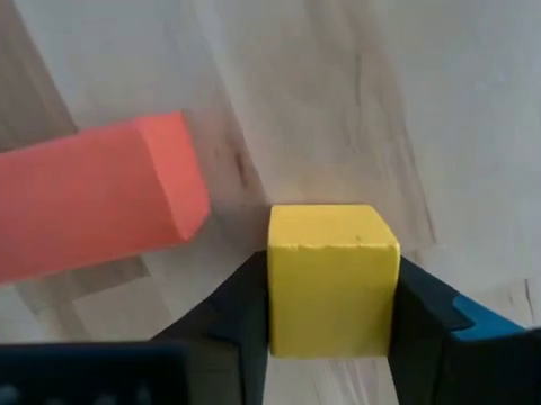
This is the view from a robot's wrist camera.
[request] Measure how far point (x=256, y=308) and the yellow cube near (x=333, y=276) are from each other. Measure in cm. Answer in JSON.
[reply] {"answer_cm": 1.9}
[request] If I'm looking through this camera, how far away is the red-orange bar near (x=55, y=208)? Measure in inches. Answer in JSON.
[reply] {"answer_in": 3.2}
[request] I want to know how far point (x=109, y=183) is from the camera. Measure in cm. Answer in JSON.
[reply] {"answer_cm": 7.9}
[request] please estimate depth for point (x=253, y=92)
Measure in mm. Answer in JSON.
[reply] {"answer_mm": 101}
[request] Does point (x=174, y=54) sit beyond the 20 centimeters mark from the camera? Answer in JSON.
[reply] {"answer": false}
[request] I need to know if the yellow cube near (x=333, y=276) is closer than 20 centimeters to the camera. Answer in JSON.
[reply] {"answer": true}
